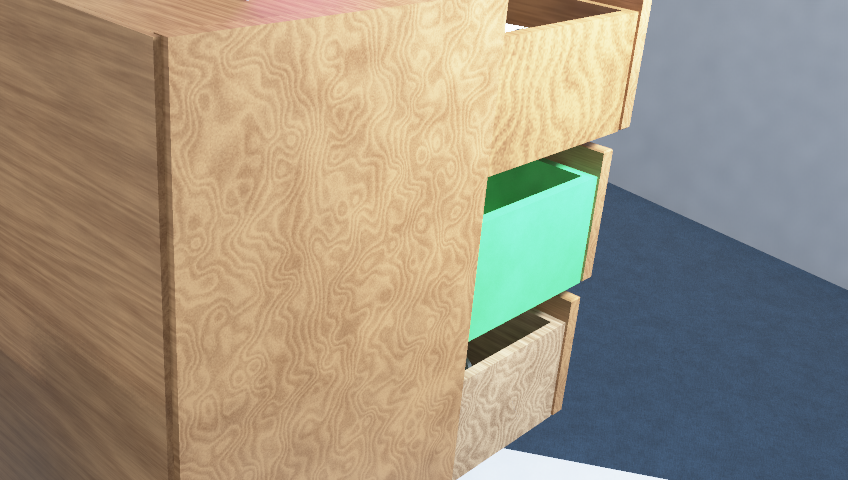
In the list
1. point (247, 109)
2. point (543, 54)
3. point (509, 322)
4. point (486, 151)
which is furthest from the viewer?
point (509, 322)

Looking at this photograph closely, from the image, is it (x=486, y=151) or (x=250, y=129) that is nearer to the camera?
(x=250, y=129)

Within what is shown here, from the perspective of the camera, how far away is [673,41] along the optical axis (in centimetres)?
353.2

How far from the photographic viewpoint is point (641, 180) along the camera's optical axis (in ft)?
12.402

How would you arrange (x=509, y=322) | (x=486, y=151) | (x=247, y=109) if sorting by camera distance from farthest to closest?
(x=509, y=322)
(x=486, y=151)
(x=247, y=109)

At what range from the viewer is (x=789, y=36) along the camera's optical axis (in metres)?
3.167

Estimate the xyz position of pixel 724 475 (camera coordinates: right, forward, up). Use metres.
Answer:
(0.690, 2.228, -0.541)

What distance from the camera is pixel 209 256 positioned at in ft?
1.372

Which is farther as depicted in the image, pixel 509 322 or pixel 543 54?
pixel 509 322

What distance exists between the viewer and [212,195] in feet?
1.338

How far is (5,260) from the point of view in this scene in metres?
0.510

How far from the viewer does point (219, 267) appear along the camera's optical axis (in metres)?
0.425

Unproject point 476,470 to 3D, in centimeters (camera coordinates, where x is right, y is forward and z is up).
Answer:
(5.9, 108.3, -25.7)

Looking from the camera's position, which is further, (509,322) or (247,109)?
(509,322)

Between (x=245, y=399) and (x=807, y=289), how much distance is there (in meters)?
3.009

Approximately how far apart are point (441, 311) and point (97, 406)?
0.649 ft

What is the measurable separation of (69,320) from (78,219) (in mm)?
62

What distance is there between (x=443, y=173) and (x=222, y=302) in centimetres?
15.1

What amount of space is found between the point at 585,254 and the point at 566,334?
65mm

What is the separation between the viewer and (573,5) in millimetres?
680

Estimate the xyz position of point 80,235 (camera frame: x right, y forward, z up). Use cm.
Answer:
(-15.8, 44.6, 0.2)

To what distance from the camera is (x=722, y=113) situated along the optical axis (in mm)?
3428

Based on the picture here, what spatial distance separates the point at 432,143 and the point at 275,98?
0.116m
